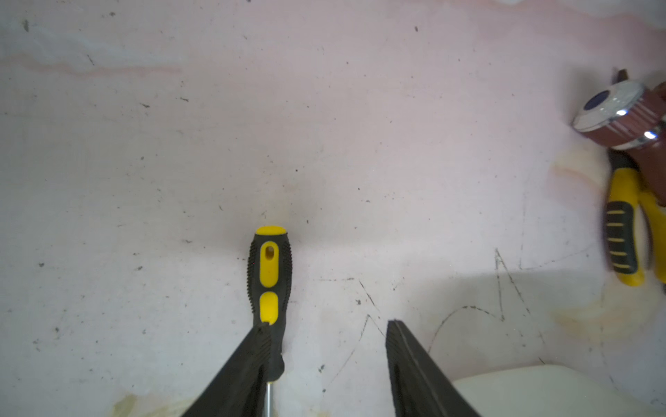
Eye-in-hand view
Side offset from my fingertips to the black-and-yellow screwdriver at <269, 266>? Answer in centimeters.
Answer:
The left/right displacement of the black-and-yellow screwdriver at <269, 266> relative to the tool tip is 3.1 cm to the left.
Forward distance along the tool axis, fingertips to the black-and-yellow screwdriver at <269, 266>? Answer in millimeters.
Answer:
The axial distance from the jaws to the black-and-yellow screwdriver at <269, 266> is 33 mm.
